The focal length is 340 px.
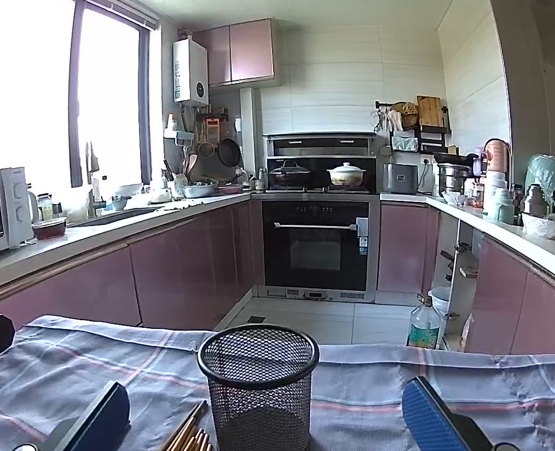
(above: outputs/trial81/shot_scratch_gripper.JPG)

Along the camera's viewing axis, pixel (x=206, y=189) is 7.4 feet out.
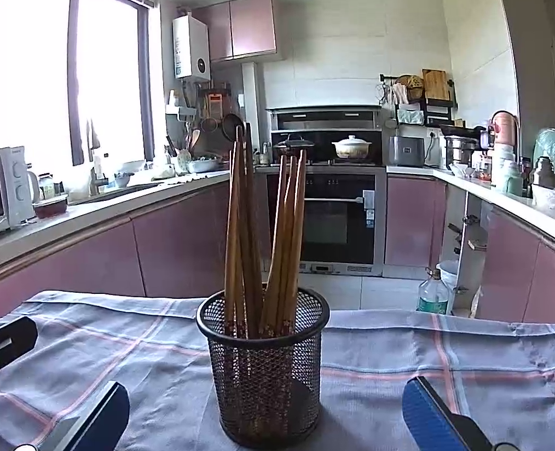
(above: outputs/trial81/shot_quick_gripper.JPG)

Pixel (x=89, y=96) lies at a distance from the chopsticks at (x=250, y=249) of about 6.5 feet.
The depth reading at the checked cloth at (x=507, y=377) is 0.8 feet.
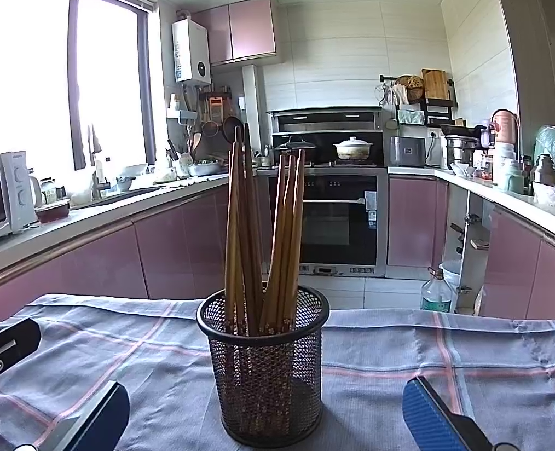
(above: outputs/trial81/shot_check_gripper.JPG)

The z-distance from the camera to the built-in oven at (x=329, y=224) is 7.8 feet.
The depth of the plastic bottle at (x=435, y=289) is 5.1 feet.
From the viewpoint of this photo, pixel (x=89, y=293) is 2.8 feet away.
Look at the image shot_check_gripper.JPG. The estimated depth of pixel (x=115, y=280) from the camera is 3.2 feet.
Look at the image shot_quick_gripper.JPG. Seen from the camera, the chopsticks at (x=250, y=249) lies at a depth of 0.9 feet.
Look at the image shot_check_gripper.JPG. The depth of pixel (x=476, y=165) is 5.4 feet.
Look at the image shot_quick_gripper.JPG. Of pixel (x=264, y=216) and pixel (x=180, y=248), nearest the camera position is pixel (x=180, y=248).
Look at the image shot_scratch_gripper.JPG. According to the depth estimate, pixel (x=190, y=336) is 1.4 feet from the camera.
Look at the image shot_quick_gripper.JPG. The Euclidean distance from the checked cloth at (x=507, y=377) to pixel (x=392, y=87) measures 8.8 feet.
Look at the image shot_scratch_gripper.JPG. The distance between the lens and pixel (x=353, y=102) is 8.8 feet.
